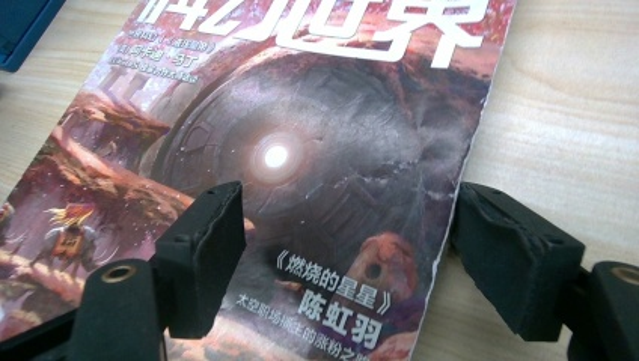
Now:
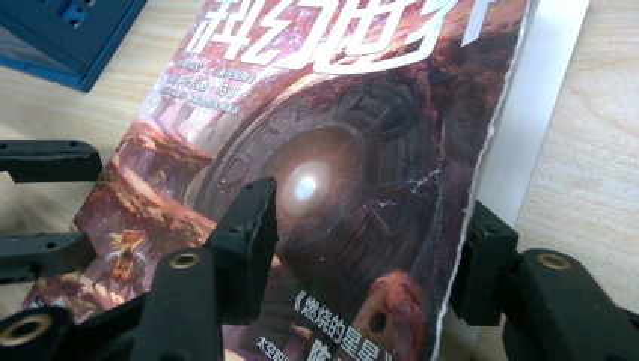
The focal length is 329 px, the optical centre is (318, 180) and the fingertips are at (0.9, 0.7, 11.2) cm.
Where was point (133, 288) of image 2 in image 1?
[82, 262]
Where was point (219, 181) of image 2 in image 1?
[178, 149]
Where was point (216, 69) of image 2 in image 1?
[171, 39]
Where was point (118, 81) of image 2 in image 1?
[52, 59]
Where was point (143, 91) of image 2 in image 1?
[84, 68]
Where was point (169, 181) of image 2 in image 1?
[121, 151]
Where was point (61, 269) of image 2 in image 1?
out of view
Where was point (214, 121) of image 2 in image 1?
[171, 90]
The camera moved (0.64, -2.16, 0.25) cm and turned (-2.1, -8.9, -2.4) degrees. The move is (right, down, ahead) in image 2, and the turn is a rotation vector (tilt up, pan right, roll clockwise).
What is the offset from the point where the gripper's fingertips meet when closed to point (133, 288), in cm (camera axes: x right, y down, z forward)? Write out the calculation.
Match in image 1: (82, 262)
Lens distortion: small
With the camera's turn undone = (82, 262) rotated by (2.1, 8.9, 2.4) degrees = (151, 235)
Parallax in y = 235 - 288 = -53 px
Pixels from centre = 235 - 180 = 55 px
Depth = (focal length * move down - pixels from centre * move ahead) / parallax = (329 * (-2.16) - 55 * 0.25) / (-53) = (-710.64 - 13.75) / (-53) = -724.39 / (-53) = 13.7 cm
Right of the camera = (x - centre x) * depth / focal length = (133 - 318) * 13.7 / 329 = -7.7 cm
Down from the camera = (y - centre y) * depth / focal length = (288 - 180) * 13.7 / 329 = 4.5 cm
From the fingertips = (right, down, depth) - fingertips = (-7.7, 4.5, 13.7) - (0.9, 0.7, 11.2) = (-8.6, 3.8, 2.5) cm
Between the fingers? no
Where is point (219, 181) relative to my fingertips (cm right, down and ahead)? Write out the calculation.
Match in image 1: (178, 149)
Lens distortion: small
With the camera's turn undone = (178, 149) rotated by (2.1, 8.9, 2.4) degrees = (236, 134)
Parallax in y = 134 - 181 = -47 px
Pixels from centre = 134 - 180 = -46 px
Depth = (focal length * move down - pixels from centre * move ahead) / parallax = (329 * (-2.16) - (-46) * 0.25) / (-47) = (-710.64 - (-11.5)) / (-47) = -699.14 / (-47) = 14.9 cm
Right of the camera = (x - centre x) * depth / focal length = (219 - 318) * 14.9 / 329 = -4.5 cm
Down from the camera = (y - centre y) * depth / focal length = (181 - 180) * 14.9 / 329 = 0.0 cm
From the fingertips = (right, down, depth) - fingertips = (-4.5, 0.0, 14.9) - (0.9, 0.7, 11.2) = (-5.4, -0.7, 3.7) cm
Between the fingers? no
